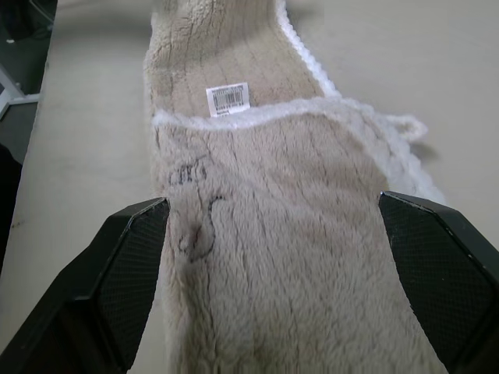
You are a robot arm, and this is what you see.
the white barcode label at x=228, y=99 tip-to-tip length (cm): 2.2
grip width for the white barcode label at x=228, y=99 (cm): 1.5
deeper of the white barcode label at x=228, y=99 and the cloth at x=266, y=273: white barcode label
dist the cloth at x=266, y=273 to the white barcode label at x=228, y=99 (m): 0.096
